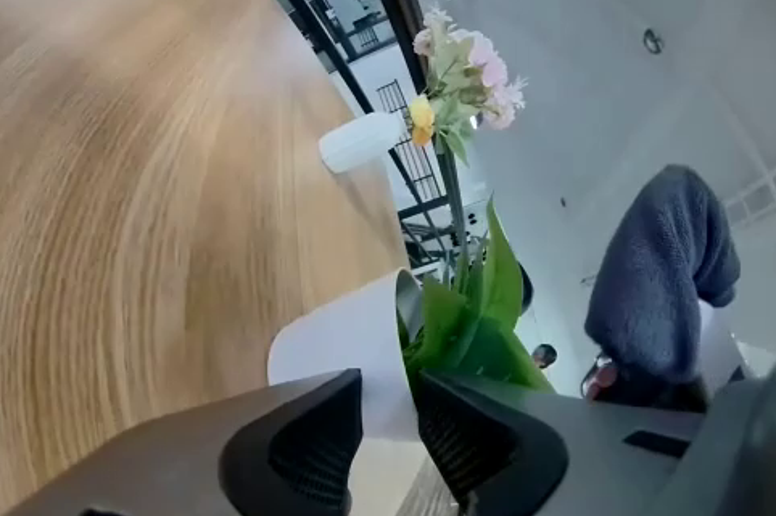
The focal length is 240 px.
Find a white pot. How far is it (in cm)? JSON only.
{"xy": [364, 139], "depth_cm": 31.4}
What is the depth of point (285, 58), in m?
0.31
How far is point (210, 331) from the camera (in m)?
0.12
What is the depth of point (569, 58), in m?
2.47
